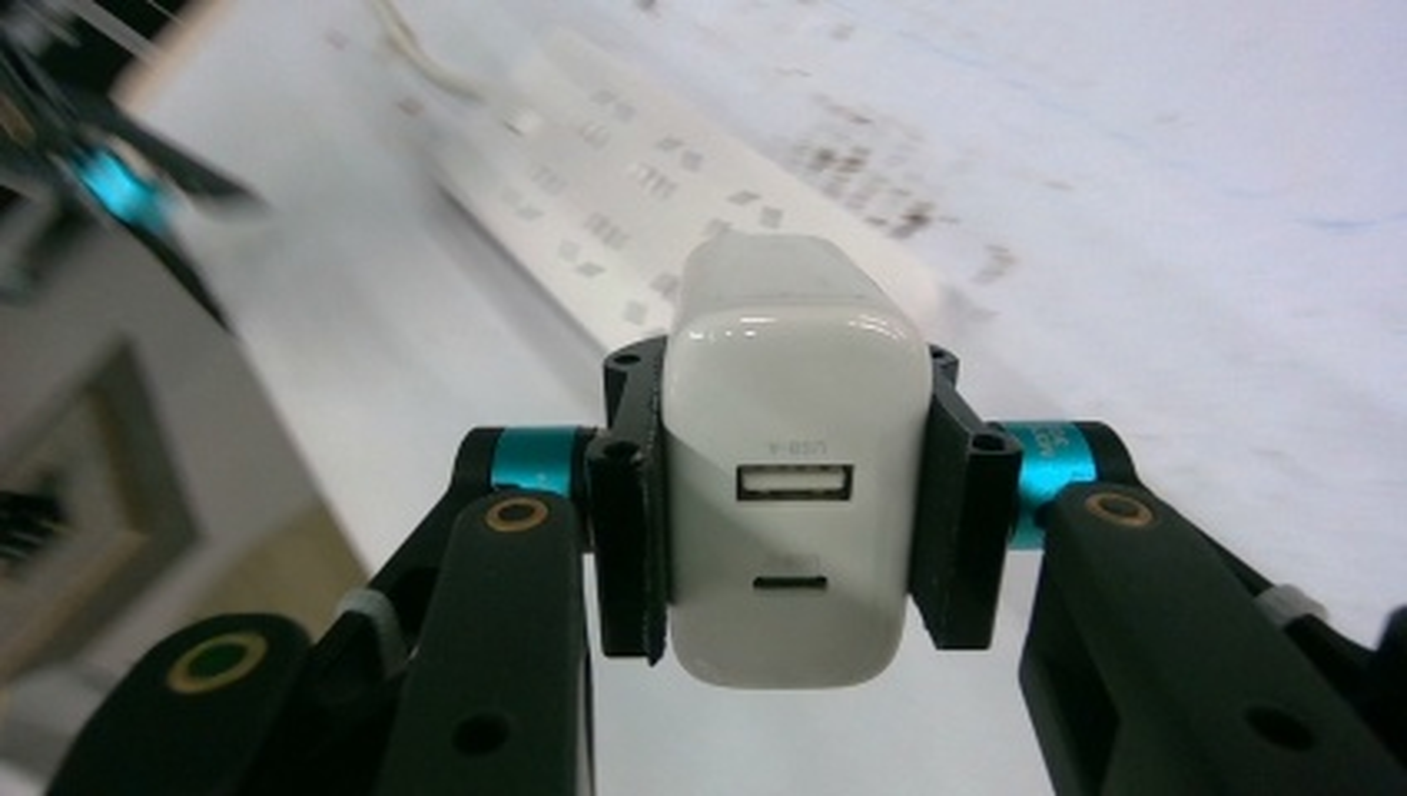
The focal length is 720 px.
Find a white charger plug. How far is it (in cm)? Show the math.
Pixel: (794, 456)
Opposite edges: (668, 461), (917, 461)
Apparent size = 917 - 668 = 249 px
True size ≈ 3.1 cm
Depth = focal length × true size / apparent size = 720 × 3.1 / 249 = 9.0 cm
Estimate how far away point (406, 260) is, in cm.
34.0
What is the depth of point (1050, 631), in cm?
7.5
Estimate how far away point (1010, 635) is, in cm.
19.7
